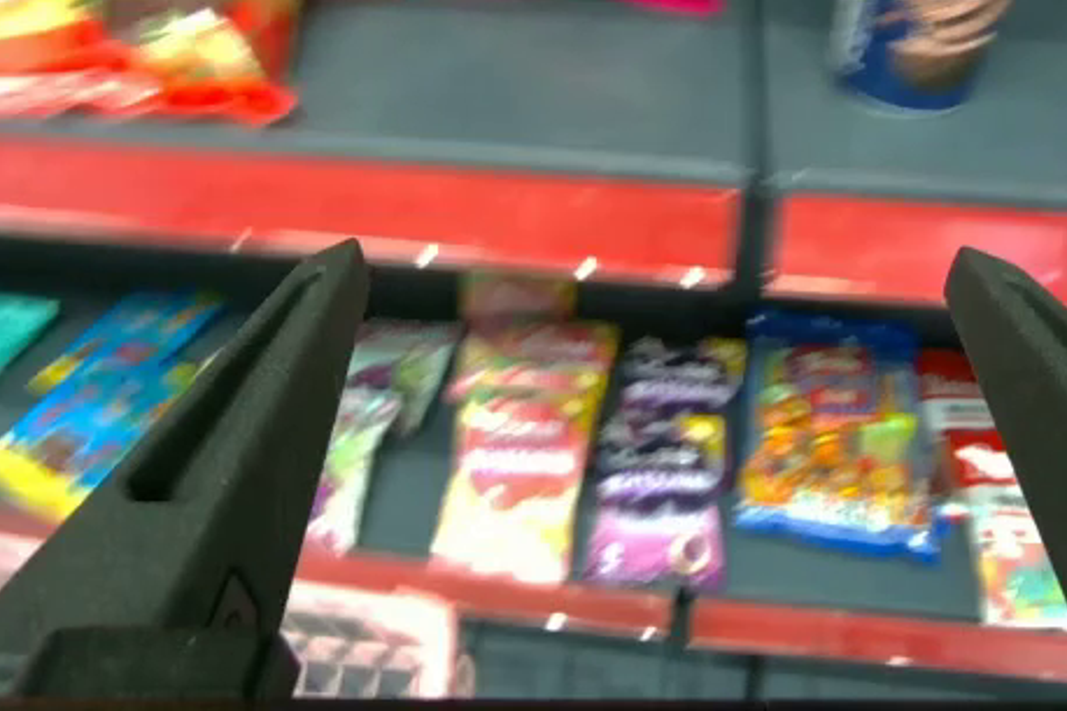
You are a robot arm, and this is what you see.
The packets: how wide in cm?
11.7
